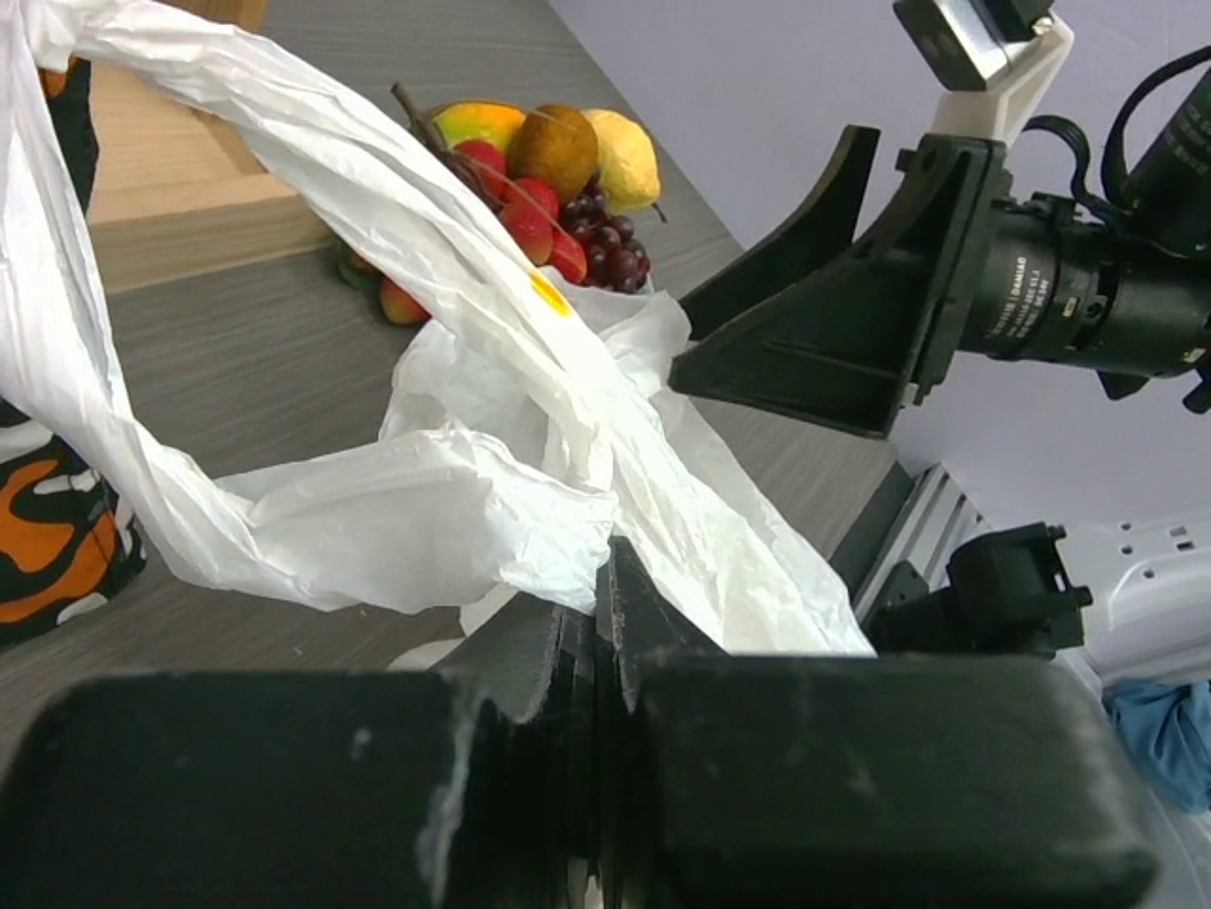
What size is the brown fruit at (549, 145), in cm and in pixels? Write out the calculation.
Actual span ≈ 5.4 cm
Endpoints: (518, 129), (594, 168)
Span in the image = √((594 − 518)² + (168 − 129)²) = 85 px
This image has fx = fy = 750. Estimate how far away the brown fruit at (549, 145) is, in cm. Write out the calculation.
Depth = focal length × actual span ÷ span in the image = 750 × 5.4 ÷ 85 = 47.6 cm
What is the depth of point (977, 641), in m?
0.498
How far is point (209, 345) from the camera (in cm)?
36.6
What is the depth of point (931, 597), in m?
0.550
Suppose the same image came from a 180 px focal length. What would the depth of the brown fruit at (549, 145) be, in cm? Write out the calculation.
Depth = focal length × actual span ÷ span in the image = 180 × 5.4 ÷ 85 = 11.4 cm
